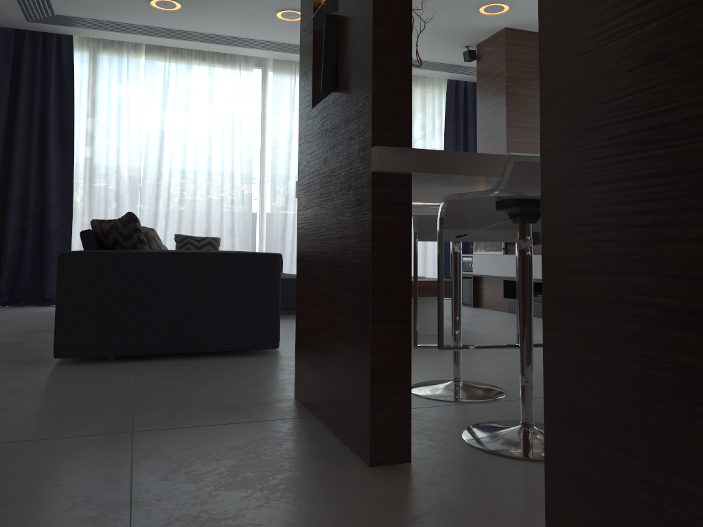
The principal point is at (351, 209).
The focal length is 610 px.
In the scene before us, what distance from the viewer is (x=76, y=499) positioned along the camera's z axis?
1227 millimetres

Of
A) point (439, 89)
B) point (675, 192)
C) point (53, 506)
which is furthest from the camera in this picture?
point (439, 89)

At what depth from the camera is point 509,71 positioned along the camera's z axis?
17.9ft

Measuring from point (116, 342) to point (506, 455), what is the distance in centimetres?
189

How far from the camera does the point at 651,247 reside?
664 mm

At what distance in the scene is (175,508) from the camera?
1188 millimetres

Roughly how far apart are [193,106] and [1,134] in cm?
176

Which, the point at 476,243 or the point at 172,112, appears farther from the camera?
the point at 172,112

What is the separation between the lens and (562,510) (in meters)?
0.79

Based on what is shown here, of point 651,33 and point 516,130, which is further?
point 516,130

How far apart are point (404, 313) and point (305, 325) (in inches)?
24.0

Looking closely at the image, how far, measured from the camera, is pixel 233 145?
627 centimetres

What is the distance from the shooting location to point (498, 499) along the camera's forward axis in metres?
1.25

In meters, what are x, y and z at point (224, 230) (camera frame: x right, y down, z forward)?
(-1.31, 0.21, 6.24)

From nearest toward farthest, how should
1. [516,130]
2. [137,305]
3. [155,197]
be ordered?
[137,305], [516,130], [155,197]

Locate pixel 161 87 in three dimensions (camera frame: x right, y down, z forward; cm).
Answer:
(-192, -124, 614)

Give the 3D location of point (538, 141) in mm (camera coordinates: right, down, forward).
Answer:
(1699, -621, 5507)

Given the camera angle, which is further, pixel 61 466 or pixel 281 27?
pixel 281 27

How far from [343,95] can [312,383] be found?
898 mm

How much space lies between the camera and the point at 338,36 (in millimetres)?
1784

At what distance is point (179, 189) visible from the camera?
20.0ft

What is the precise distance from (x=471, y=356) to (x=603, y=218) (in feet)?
7.83

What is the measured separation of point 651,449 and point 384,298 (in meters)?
0.85
